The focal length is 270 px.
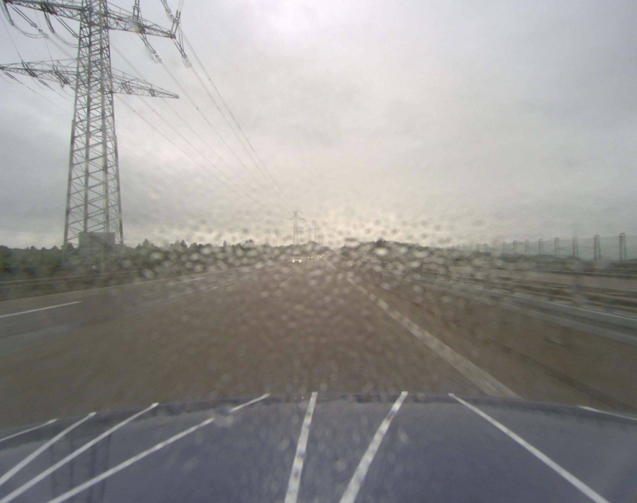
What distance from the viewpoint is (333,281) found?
16.4 meters

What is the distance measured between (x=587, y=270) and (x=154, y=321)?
3466cm

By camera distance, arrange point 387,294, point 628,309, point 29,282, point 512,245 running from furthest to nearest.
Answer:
point 512,245 → point 29,282 → point 387,294 → point 628,309

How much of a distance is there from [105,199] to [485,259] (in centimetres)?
6311

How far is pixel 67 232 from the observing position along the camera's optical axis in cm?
4387

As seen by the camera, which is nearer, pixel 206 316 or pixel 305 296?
pixel 206 316

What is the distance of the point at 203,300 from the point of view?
10.7 meters

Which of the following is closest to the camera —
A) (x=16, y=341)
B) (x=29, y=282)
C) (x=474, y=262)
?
(x=16, y=341)

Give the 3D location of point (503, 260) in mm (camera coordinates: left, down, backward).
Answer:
(-25205, 1317, -36634)

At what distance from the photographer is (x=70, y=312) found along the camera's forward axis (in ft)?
28.9

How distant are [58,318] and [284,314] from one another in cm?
691

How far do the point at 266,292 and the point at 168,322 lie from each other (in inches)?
223

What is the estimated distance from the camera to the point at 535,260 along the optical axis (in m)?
31.2

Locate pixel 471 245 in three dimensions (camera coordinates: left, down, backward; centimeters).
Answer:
(-2547, -96, -4465)

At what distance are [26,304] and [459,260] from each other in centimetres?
5043

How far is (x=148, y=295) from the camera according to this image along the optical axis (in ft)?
41.0

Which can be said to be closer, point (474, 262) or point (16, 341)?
point (16, 341)

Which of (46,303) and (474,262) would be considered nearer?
(46,303)

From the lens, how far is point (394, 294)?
1019 centimetres

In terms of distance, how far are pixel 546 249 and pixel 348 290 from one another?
29.9 metres

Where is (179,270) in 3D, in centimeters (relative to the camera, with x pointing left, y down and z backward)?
(1537, 219, -2921)

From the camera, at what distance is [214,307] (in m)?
9.12

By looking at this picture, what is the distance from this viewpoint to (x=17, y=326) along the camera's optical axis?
713 cm
